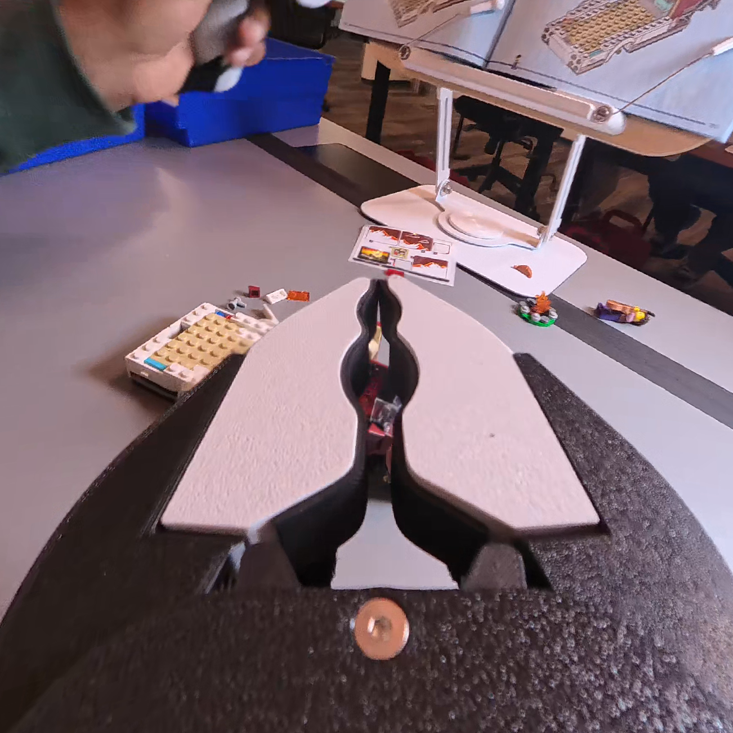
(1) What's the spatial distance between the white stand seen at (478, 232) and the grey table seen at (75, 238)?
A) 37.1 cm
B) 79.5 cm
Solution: A)
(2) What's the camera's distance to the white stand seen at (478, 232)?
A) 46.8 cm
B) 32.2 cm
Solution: A)
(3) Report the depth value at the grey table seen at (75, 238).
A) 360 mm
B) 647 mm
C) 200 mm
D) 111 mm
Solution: A)
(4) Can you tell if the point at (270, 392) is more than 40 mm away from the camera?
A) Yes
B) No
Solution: A)
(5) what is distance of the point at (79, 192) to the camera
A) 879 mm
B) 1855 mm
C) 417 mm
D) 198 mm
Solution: C)
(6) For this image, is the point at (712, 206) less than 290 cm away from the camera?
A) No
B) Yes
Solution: B)
